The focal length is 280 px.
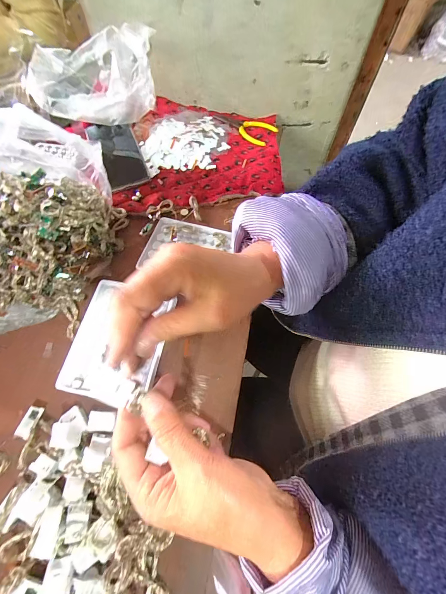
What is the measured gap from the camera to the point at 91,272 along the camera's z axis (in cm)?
36.2

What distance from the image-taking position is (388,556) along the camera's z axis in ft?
0.57

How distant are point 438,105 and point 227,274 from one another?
0.820ft

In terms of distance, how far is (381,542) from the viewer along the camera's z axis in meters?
0.18

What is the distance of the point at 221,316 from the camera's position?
0.669ft

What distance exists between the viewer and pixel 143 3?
425mm

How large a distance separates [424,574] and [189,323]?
7.73 inches

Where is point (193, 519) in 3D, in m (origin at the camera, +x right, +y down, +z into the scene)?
(-0.019, 0.145, 0.180)

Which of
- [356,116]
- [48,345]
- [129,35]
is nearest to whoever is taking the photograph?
[48,345]

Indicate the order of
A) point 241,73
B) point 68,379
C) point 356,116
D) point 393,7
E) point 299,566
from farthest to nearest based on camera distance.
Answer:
point 356,116, point 393,7, point 241,73, point 68,379, point 299,566

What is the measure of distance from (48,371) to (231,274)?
0.841ft

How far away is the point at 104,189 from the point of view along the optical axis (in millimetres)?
417

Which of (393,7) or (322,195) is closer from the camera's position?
(322,195)

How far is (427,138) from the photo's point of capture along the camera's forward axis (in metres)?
0.24

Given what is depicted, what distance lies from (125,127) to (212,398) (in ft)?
1.58

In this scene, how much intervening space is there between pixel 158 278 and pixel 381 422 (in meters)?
0.22

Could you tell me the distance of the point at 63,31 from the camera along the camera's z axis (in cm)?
78.8

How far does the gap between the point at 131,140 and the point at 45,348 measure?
39.6 centimetres

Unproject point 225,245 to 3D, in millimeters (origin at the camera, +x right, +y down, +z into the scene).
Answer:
(4, -72, 384)

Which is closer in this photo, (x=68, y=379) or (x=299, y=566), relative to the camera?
(x=299, y=566)

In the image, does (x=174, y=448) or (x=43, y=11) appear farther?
(x=43, y=11)

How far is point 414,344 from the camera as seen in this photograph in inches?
8.79

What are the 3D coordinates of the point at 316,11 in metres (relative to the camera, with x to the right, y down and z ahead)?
(0.142, -0.434, 0.418)
